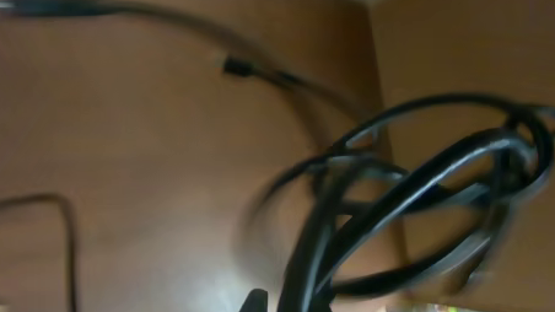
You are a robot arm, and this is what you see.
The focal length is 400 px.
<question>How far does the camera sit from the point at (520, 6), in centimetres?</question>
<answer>It's 81.2 centimetres away.</answer>
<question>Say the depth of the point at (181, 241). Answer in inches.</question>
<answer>The point at (181, 241) sits about 22.0 inches away.</answer>
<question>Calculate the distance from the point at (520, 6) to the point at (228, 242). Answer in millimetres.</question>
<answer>Estimated: 755 millimetres.</answer>
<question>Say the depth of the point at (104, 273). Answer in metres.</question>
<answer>Depth: 0.479 metres.</answer>
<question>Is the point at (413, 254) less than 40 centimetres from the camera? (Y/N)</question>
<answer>N</answer>
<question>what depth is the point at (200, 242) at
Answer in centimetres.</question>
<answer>Somewhere near 58.3 centimetres.</answer>
